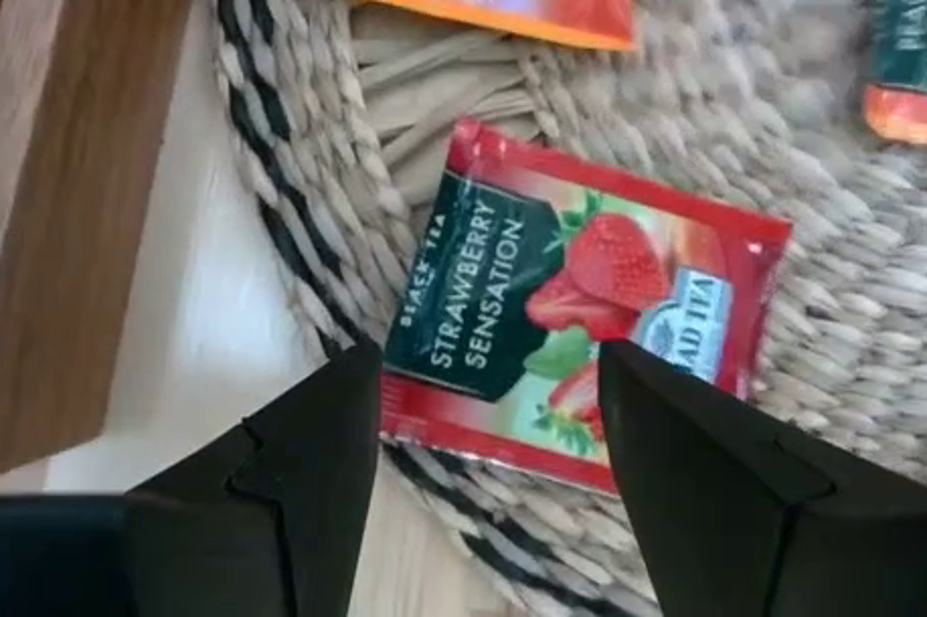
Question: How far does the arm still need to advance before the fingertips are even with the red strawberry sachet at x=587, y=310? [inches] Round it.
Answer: Roughly 1 inch ahead of the tips.

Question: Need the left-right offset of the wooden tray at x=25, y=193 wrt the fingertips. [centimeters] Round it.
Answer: Best guess: 8 centimeters to the left.

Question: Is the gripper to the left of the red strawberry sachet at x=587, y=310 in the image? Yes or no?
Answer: yes

